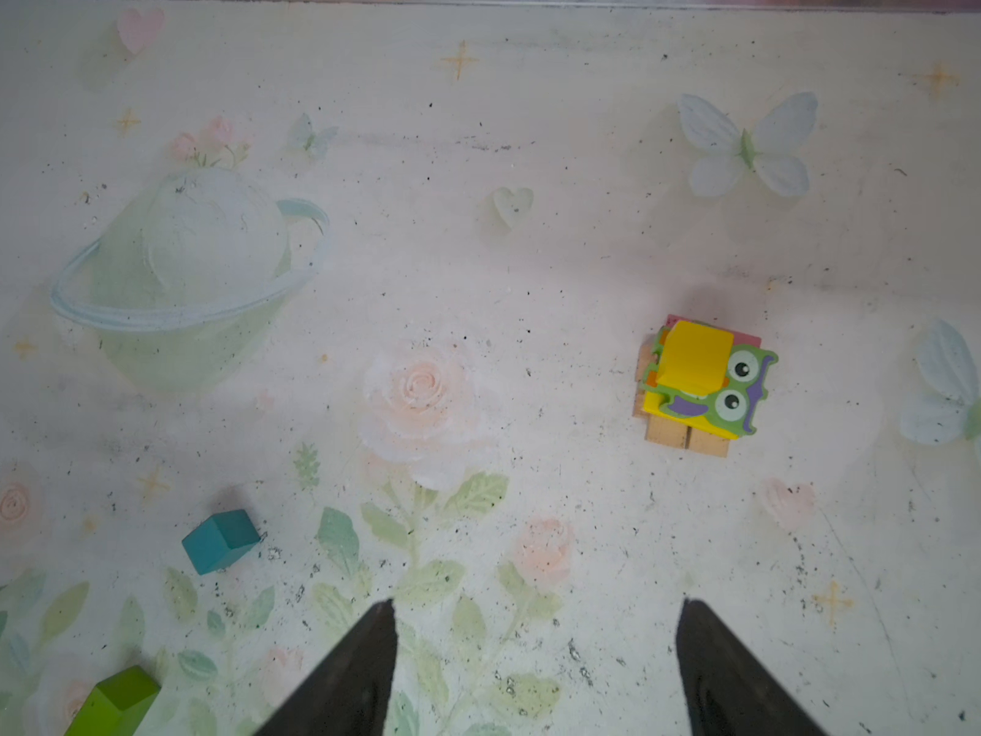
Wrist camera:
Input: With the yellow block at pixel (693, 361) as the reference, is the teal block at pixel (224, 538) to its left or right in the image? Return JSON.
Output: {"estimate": "left"}
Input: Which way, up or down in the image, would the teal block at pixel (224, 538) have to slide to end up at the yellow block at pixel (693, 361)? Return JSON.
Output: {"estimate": "up"}
